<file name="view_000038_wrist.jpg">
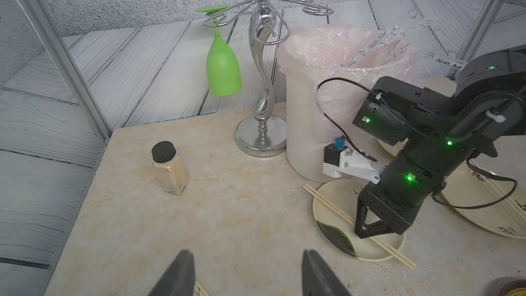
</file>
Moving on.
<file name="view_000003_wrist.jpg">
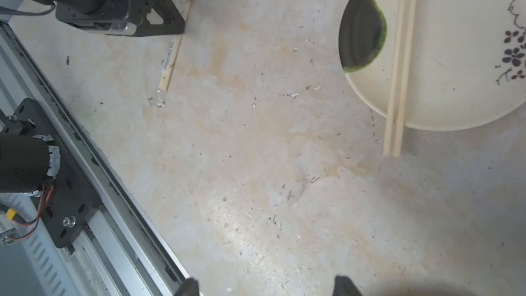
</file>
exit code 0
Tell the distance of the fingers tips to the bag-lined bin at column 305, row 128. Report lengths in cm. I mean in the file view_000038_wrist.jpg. 32.7 centimeters.
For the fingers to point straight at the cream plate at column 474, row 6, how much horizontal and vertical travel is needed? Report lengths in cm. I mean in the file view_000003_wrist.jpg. Right by 16.3 centimeters, then up by 7.0 centimeters.
